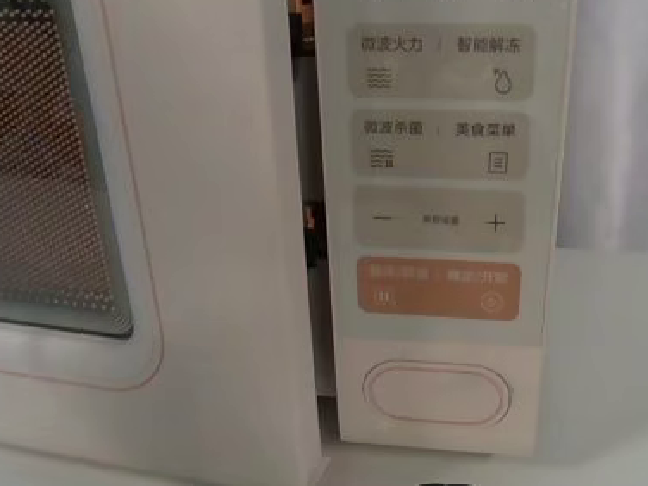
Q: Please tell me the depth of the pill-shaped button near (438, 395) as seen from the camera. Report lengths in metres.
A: 0.258 m
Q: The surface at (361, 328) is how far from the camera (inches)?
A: 10.0 in
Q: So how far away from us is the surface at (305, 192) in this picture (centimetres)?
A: 24.2 cm
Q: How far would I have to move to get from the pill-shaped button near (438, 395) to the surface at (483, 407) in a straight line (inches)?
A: 0.7 in
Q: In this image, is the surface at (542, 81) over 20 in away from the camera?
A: no
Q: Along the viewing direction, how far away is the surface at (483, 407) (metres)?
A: 0.256 m
